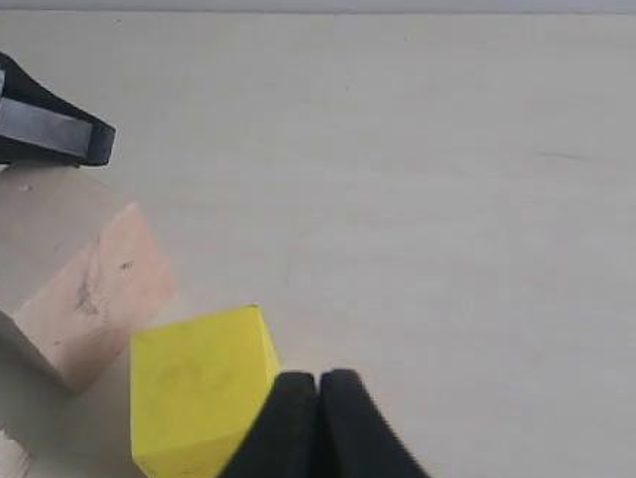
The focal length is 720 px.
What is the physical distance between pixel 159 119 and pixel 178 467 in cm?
28.1

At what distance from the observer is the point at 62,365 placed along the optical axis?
1.179 feet

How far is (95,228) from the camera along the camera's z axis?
34.9cm

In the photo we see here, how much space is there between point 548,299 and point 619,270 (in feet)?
0.135

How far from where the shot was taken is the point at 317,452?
9.7 cm

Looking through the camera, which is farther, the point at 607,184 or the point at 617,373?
the point at 607,184

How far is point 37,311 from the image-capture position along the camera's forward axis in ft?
1.084

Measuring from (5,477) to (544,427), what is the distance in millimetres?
254

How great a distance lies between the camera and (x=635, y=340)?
0.357 meters

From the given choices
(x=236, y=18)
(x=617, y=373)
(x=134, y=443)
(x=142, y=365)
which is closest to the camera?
(x=134, y=443)

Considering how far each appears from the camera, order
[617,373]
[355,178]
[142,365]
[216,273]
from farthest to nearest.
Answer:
[355,178] → [216,273] → [617,373] → [142,365]

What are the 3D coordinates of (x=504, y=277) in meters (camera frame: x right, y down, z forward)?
(0.100, 0.021, 0.390)

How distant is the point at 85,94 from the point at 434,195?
28.1cm

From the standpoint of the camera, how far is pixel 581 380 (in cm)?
34.9

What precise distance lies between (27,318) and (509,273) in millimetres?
243

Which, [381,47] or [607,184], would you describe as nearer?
[607,184]

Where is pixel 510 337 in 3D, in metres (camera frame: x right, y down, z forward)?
(0.097, 0.050, 0.368)

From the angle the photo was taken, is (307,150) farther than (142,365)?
Yes

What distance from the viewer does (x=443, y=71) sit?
0.501 metres

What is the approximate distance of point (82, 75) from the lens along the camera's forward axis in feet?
1.829

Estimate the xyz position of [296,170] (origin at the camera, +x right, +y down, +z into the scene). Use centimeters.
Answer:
(-1.4, -4.4, 46.1)

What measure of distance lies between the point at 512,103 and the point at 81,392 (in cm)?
31.5

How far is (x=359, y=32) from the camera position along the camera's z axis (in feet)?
1.777
